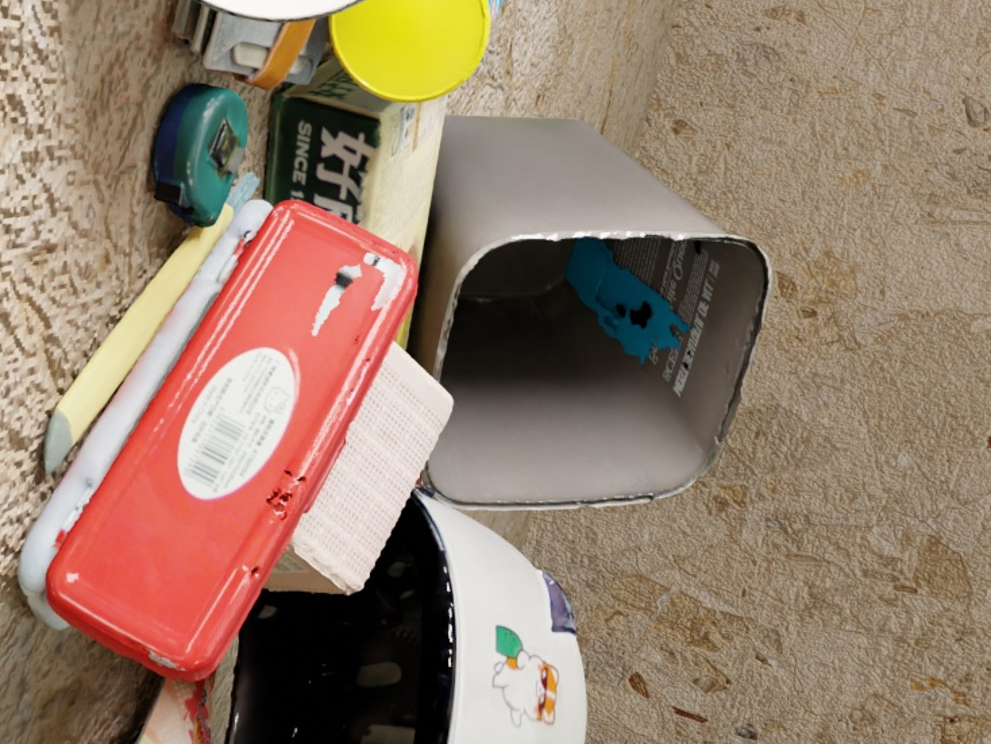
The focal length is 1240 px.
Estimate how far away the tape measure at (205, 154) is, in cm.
52.4
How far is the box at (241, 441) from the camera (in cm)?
53.1
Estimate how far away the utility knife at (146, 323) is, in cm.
53.7
